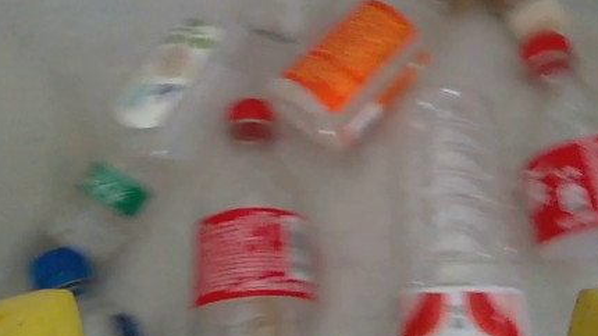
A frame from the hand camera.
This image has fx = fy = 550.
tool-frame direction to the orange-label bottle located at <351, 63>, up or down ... Down.
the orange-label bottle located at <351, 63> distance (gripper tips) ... 0.22 m.
